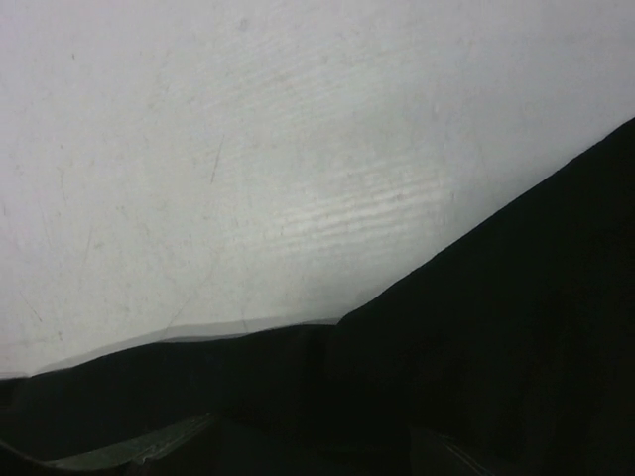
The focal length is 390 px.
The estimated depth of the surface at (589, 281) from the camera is 13.1 cm.
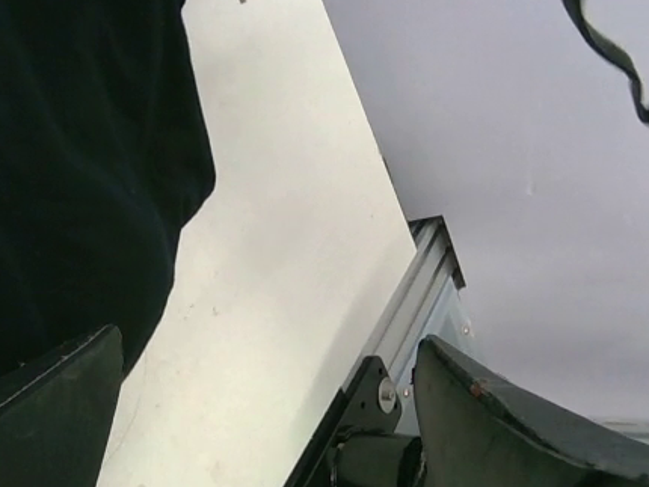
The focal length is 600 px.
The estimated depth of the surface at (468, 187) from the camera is 61.8 cm.
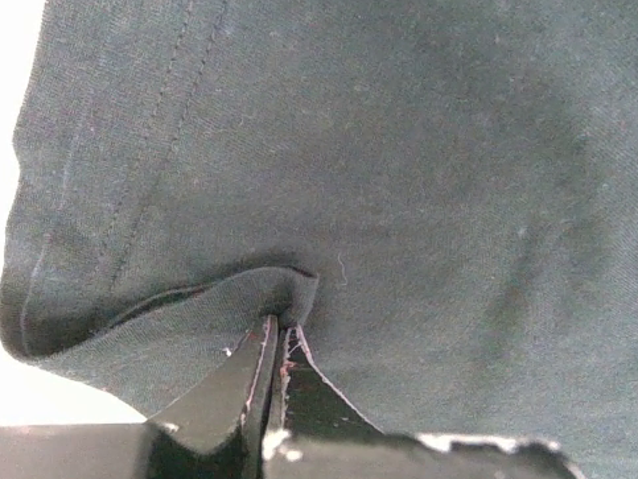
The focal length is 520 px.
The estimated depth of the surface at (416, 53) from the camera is 11.3 cm.
